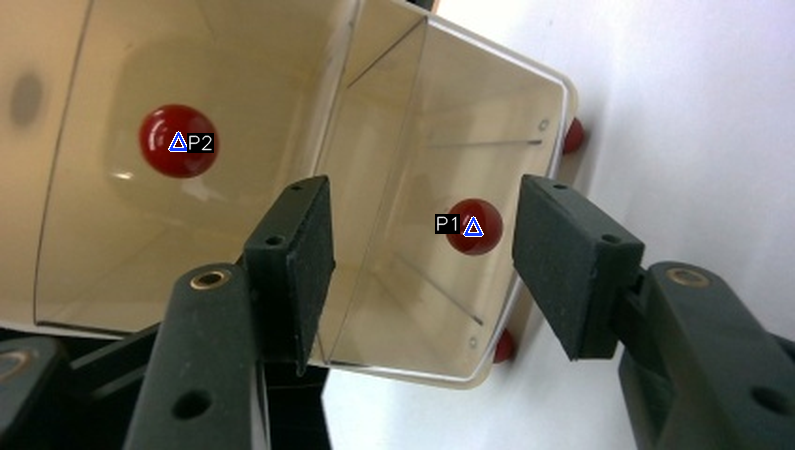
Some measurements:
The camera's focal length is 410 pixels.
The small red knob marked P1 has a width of 1.7 cm.
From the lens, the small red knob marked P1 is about 12.1 cm away.
